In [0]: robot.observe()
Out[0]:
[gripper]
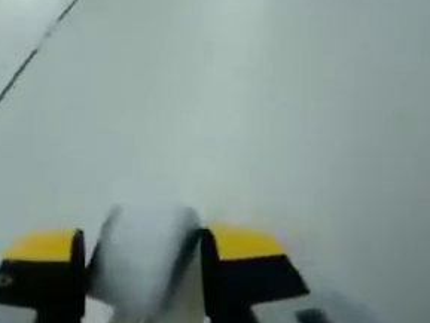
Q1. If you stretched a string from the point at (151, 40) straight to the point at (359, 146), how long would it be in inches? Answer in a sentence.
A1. distance from the point at (151, 40) to the point at (359, 146) is roughly 7 inches

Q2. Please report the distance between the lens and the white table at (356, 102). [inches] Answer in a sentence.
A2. The white table at (356, 102) is at a depth of 7 inches.

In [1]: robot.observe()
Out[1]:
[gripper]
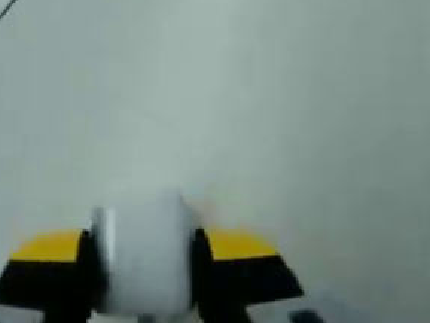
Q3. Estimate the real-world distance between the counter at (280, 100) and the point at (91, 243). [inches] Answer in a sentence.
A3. The 3D distance between the counter at (280, 100) and the point at (91, 243) comes to 5 inches.

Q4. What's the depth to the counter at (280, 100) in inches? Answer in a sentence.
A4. In this image, the depth of the counter at (280, 100) is roughly 7 inches.

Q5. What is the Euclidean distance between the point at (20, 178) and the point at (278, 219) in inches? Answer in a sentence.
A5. The point at (278, 219) lies at a distance from the point at (20, 178) of about 5 inches.

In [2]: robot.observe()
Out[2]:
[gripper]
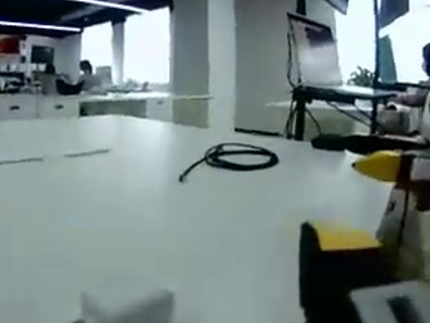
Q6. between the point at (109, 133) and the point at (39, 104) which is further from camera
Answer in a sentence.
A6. Between the point at (39, 104) and the point at (109, 133), the one that lies farther from the camera is the point at (39, 104).

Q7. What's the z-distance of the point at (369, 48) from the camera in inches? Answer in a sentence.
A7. The point at (369, 48) lies at roughly 163 inches from the camera.

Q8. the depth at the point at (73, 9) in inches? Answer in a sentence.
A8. The range from the camera to the point at (73, 9) is 213 inches.

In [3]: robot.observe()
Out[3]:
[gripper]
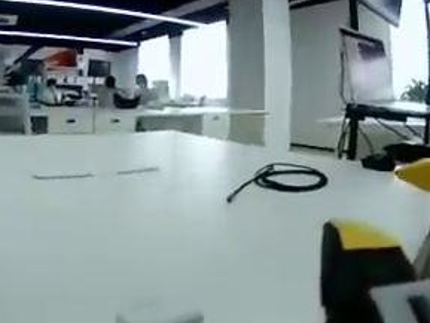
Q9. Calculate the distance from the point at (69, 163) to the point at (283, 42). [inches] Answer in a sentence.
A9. The Euclidean distance from the point at (69, 163) to the point at (283, 42) measures 187 inches.

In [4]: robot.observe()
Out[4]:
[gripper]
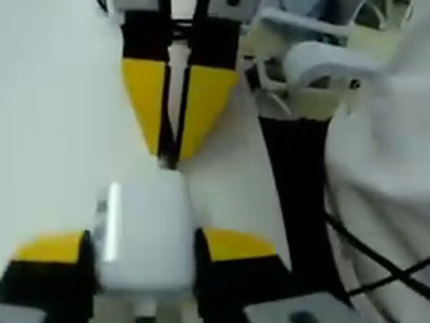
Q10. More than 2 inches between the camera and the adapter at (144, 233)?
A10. yes

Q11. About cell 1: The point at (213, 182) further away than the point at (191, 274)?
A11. yes

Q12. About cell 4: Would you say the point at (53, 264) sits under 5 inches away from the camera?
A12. yes

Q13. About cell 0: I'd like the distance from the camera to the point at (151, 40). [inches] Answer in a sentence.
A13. The camera sees the point at (151, 40) at a depth of 9 inches.

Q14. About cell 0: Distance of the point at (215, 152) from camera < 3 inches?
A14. no

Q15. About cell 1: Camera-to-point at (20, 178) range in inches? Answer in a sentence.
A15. The estimated depth of the point at (20, 178) from the camera is 6 inches.

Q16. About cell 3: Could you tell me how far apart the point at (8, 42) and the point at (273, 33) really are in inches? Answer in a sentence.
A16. distance from the point at (8, 42) to the point at (273, 33) is roughly 200 inches

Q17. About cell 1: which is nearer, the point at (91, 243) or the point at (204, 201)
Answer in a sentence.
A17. The point at (91, 243) and the point at (204, 201) differ in depth, and the closer of them is the point at (91, 243).

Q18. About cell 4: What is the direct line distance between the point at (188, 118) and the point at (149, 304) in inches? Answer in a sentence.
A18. The straight-line distance between the point at (188, 118) and the point at (149, 304) is 3 inches.

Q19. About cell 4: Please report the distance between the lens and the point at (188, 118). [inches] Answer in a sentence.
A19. The camera's distance to the point at (188, 118) comes out to 6 inches.

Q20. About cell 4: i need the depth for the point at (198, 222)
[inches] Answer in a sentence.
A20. The point at (198, 222) sits 6 inches from the camera.

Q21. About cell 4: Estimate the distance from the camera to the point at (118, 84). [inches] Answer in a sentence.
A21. Relative to the camera, the point at (118, 84) sits at a depth of 8 inches.

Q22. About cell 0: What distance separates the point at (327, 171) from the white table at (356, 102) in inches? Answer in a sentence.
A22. The real-world distance between the point at (327, 171) and the white table at (356, 102) is approximately 2 inches.

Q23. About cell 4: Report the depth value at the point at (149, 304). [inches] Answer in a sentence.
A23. Along the camera's viewing axis, the point at (149, 304) is 4 inches out.

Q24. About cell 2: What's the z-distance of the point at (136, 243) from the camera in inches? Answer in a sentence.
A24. The point at (136, 243) has a depth from the camera of 12 inches.

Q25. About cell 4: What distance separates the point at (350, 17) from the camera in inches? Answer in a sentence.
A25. The z-distance from the camera to the point at (350, 17) is 31 inches.

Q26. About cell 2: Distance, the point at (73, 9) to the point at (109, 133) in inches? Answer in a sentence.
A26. The vector from the point at (73, 9) to the point at (109, 133) has a length of 234 inches.

